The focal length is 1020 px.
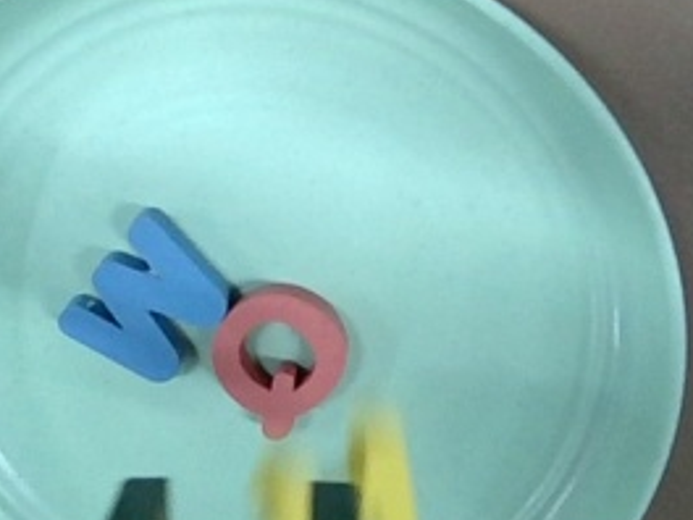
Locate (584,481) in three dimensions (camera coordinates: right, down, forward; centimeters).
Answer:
(5.7, 5.3, 25.3)

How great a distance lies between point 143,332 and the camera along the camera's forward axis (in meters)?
0.251

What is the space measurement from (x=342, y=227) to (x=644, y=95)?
0.077 m

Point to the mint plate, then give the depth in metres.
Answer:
(502, 153), 0.238 metres

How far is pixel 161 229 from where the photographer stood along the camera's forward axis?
0.800 ft

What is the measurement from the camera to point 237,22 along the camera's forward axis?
0.755ft

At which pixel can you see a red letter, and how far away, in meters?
[284,358], 0.258 meters

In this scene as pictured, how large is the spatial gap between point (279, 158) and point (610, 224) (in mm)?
78

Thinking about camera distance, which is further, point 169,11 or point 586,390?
point 586,390

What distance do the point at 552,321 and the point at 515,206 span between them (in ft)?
0.100

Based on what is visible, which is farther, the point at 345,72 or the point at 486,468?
the point at 486,468

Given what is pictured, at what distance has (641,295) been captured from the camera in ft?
0.762

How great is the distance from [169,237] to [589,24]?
11.0 centimetres

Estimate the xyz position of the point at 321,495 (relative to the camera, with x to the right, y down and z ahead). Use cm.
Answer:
(-0.4, 3.6, 16.1)

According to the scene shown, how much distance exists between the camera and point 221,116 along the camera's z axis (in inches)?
9.44

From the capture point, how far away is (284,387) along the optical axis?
10.01 inches

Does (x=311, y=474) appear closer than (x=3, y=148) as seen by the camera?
No

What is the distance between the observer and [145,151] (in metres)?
0.244

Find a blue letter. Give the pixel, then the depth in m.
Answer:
[143, 303], 0.249 m

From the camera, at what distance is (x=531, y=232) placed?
0.244 metres
